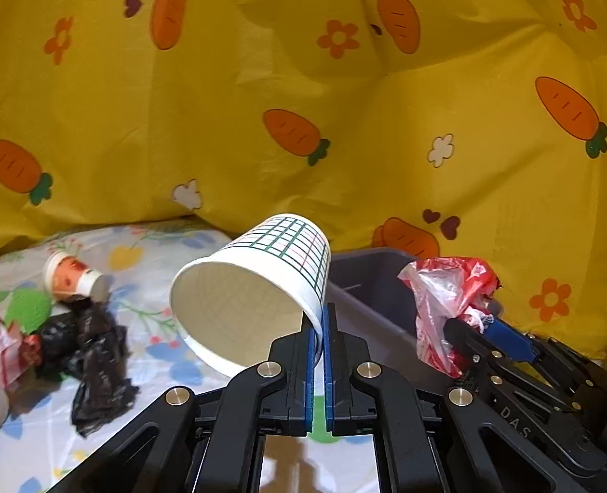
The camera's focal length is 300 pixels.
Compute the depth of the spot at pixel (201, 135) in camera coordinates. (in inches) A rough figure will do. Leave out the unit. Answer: 18
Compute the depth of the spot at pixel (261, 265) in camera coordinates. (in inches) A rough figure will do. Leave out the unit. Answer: 4
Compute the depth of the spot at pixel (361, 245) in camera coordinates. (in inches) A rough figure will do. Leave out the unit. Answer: 26
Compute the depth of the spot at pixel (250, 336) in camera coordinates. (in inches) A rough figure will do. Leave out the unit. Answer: 6
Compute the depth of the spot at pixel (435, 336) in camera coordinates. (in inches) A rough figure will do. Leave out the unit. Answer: 6
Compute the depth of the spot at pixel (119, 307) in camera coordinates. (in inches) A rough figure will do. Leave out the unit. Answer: 13
